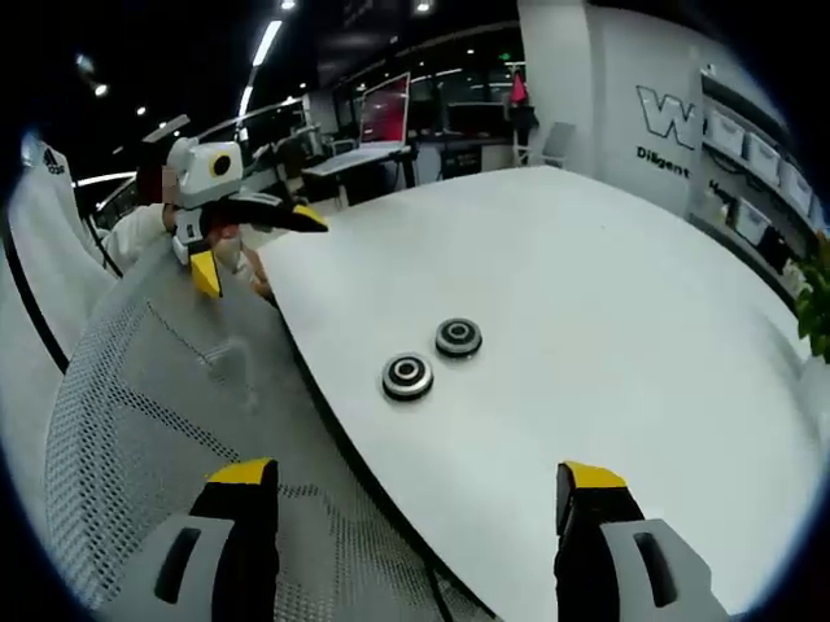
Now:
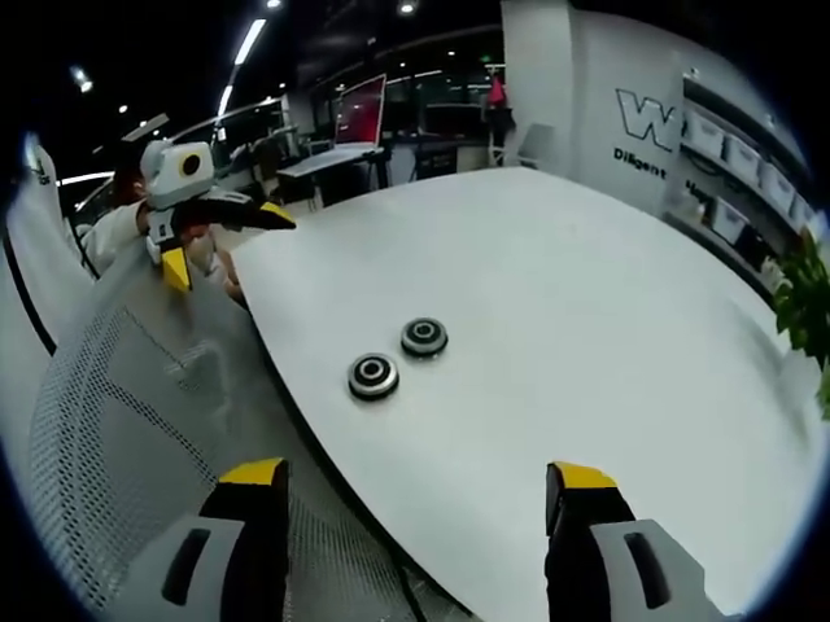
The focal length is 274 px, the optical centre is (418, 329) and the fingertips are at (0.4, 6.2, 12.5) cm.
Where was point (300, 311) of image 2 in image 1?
[331, 310]
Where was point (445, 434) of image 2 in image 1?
[479, 437]
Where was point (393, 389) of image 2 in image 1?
[427, 390]
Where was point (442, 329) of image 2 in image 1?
[477, 330]
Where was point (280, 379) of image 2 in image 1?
[311, 376]
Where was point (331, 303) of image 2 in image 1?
[363, 302]
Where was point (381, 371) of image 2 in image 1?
[416, 371]
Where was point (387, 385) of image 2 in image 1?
[421, 386]
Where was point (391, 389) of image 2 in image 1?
[425, 390]
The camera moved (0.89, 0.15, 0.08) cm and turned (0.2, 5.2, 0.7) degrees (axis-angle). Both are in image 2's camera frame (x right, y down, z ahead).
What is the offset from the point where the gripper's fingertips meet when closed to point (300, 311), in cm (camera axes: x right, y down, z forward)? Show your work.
Same point in image 1: (331, 310)
Lens distortion: small
With the camera's turn undone = (331, 310) rotated by (-0.2, -5.2, -0.7) degrees = (303, 312)
Disparity in x = 303 - 300 = 3 px, too small to triangulate
Depth by eye ~ 31.5 cm
Right of the camera ~ -14.5 cm
Down from the camera ~ -2.2 cm
Offset = (right, down, depth) - fingertips = (-14.5, -2.2, 31.5) - (0.4, 6.2, 12.5) = (-14.9, -8.4, 19.0) cm
Between the fingers? no
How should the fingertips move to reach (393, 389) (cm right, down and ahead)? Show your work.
Same point in image 1: (427, 390)
Lens distortion: too large to triangulate
Depth by eye ~ 22.5 cm
Right of the camera = (x - centre x) * depth / focal length = (393 - 418) * 22.5 / 274 = -2.1 cm
Down from the camera = (y - centre y) * depth / focal length = (389 - 329) * 22.5 / 274 = 4.9 cm
Offset = (right, down, depth) - fingertips = (-2.1, 4.9, 22.5) - (0.4, 6.2, 12.5) = (-2.5, -1.3, 10.0) cm
Between the fingers? no
